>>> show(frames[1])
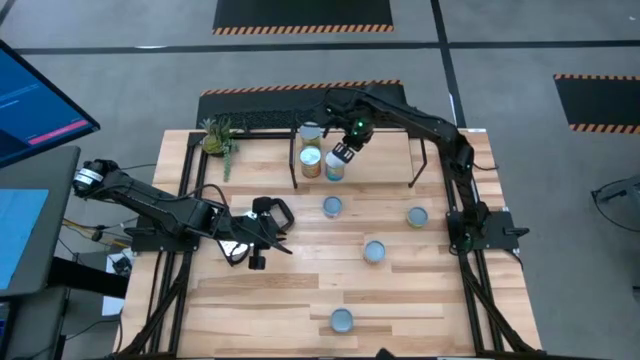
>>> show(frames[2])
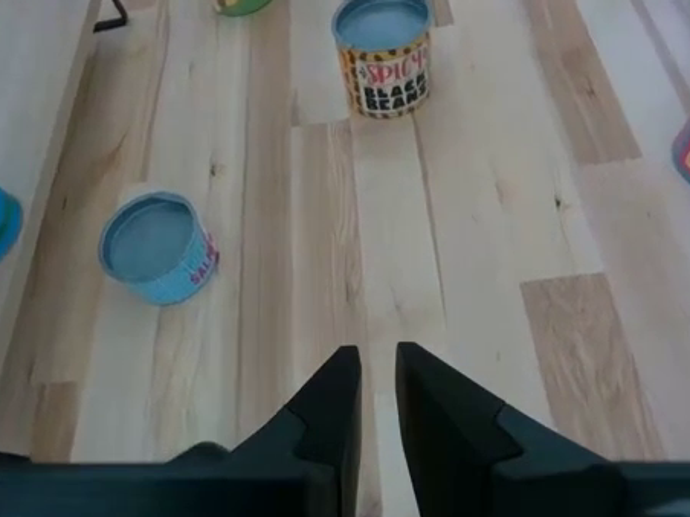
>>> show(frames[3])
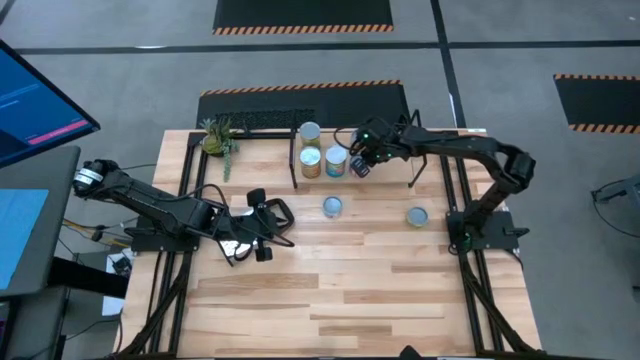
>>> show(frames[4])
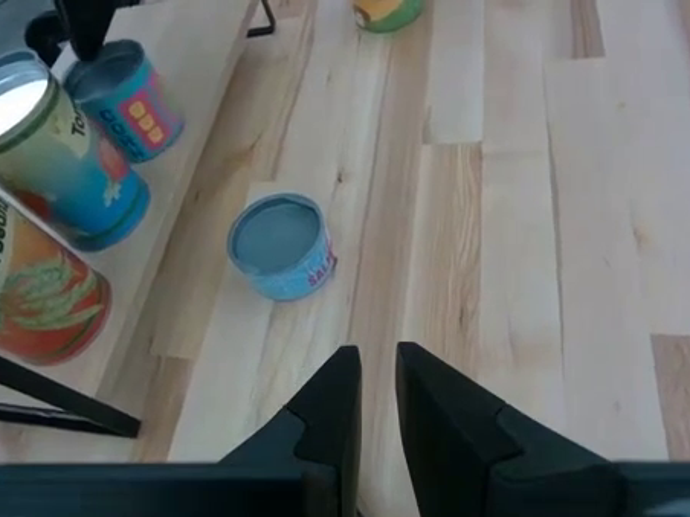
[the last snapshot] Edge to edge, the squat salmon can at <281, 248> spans 0.063 metres.
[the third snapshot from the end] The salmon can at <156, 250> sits 0.307 metres from the camera.
